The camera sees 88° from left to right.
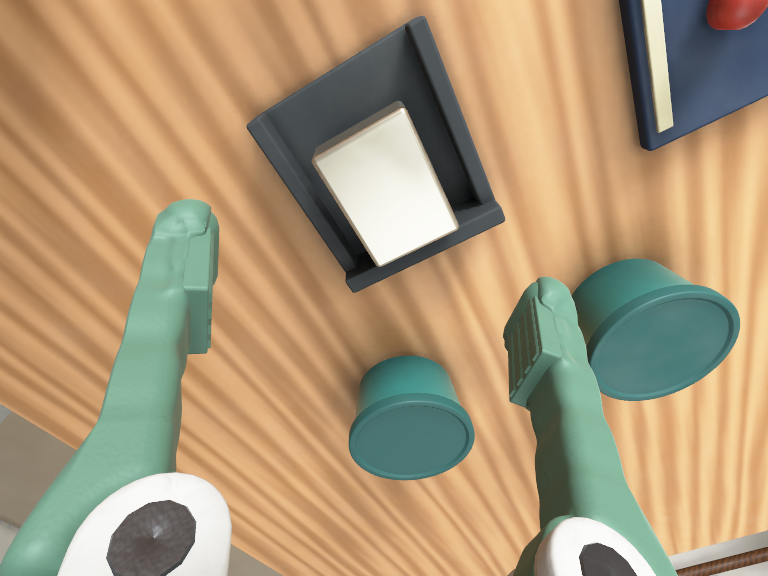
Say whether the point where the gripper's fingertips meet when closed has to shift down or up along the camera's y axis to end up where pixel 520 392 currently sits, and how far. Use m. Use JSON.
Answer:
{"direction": "down", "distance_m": 0.034}

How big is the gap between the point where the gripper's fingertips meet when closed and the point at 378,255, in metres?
0.10

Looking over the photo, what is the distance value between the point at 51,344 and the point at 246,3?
0.994ft

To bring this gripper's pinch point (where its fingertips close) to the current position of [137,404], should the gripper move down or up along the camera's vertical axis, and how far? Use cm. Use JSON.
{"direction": "down", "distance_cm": 2.3}

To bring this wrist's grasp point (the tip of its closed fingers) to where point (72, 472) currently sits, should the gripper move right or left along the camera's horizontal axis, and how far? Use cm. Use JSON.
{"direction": "left", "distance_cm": 4.0}

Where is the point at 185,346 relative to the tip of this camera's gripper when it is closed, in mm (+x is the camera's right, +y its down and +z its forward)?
(-42, 17, -47)

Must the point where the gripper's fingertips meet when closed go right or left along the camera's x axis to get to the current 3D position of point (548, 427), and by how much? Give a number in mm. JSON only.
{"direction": "right", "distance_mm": 44}

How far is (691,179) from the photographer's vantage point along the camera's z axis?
278 mm

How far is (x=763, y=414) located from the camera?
430 mm

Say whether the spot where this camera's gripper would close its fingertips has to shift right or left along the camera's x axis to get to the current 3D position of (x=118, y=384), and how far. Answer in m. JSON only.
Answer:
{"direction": "left", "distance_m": 0.042}

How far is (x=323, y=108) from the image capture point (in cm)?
23.2

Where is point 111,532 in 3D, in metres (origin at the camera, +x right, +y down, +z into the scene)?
(-0.033, 0.030, 0.048)

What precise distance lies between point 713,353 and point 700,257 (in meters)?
0.08

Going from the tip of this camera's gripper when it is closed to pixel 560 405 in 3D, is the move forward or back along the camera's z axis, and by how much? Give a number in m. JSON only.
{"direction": "back", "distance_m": 0.040}

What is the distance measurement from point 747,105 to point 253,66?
29.7 centimetres

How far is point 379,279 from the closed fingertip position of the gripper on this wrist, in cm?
12.8

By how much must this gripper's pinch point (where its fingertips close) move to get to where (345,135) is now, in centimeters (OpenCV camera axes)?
(-1.7, -7.5, 7.1)

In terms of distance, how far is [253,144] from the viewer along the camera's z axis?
0.815ft

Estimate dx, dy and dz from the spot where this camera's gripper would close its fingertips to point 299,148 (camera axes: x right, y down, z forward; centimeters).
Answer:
(-4.9, -8.2, 10.8)

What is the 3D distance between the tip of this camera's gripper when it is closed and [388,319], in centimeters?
19.7
